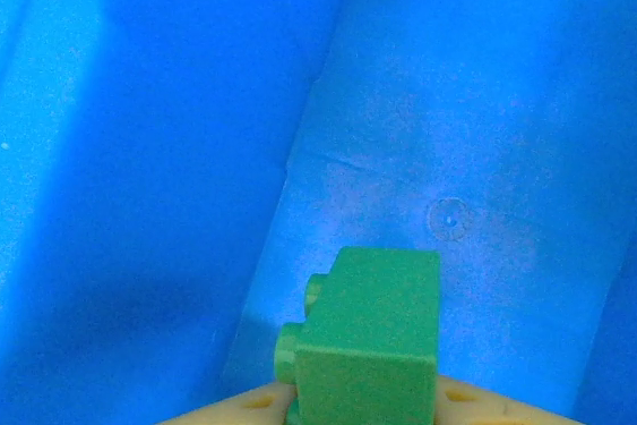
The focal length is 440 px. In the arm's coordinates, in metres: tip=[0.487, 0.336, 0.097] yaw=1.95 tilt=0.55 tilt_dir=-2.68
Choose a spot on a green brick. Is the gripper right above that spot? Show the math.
Green brick: pixel (360, 360)
Going straight down, the gripper lands at: (360, 398)
Offset right in the image ≈ 0.002 m
Offset up in the image ≈ 0.014 m
Image right, in the arm's axes = (cos(yaw), sin(yaw)) = (cos(1.95), sin(1.95)) = (-0.370, 0.929)
Image up, in the arm's axes = (-sin(yaw), cos(yaw)) = (-0.929, -0.370)
Move = offset right × image right + offset up × image up = 0.002 × (-0.370, 0.929) + 0.014 × (-0.929, -0.370) = (-0.014, -0.003) m
Target = tip + move = (0.487, 0.336) + (-0.014, -0.003) = (0.473, 0.333) m
Distance to move = √((-0.014)² + (-0.003)²) = 0.014 m
Lined up (within 0.02 m)? 0.014 < 0.02, so yes
